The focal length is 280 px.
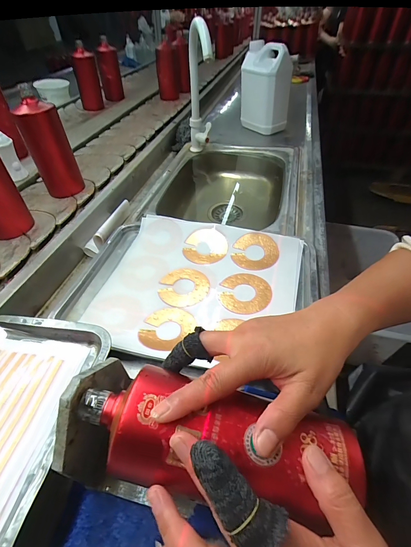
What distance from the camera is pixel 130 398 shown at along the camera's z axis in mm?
203

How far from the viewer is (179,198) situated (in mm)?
1010

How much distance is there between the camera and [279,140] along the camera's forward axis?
2.992ft

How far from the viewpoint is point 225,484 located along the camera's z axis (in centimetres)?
14.9

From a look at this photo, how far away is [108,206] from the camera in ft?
2.131

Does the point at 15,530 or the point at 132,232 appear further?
the point at 132,232

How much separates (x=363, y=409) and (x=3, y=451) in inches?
15.89

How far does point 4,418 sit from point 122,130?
896mm

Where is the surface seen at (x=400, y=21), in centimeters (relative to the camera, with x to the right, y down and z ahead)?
(93.3, -120.8, 135.4)

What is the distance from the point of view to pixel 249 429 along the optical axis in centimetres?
20.0

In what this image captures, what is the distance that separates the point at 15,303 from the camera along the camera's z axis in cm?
44.7

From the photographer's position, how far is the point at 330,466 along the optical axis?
7.20 inches

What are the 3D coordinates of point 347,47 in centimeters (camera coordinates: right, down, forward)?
(81.8, -131.0, 163.4)

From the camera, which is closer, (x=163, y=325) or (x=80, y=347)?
(x=80, y=347)

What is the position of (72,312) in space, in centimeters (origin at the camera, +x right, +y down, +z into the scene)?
(-20.5, 6.0, 43.7)

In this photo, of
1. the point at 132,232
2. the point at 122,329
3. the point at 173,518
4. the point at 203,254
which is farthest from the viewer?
the point at 132,232

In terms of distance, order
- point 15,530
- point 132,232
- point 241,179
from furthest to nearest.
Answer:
point 241,179 > point 132,232 > point 15,530

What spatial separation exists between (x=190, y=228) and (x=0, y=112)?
693 millimetres

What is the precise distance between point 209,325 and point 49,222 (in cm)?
40.7

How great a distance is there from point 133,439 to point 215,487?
0.070 meters

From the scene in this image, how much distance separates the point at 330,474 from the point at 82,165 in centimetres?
84.0

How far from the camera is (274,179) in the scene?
2.574ft

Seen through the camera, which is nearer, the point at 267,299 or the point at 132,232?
the point at 267,299
